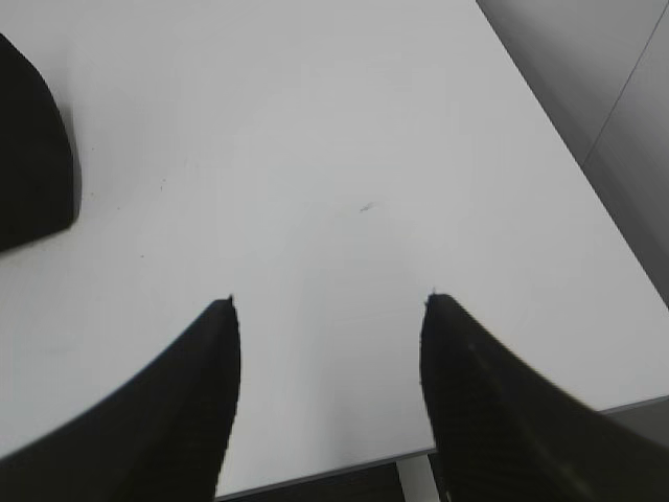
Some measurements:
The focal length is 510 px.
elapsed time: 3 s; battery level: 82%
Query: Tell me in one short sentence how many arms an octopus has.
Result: An octopus has eight arms.
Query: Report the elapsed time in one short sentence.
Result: The elapsed time is 3 seconds.
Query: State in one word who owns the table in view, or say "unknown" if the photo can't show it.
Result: Unknown
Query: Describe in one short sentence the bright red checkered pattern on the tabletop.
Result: The tabletop has no red checkered pattern; it is plain and pale, with a few small marks.
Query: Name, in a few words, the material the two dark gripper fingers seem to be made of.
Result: Possibly black plastic or rubber
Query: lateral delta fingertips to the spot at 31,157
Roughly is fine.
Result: left: 203 mm
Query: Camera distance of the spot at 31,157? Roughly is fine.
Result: about 359 mm
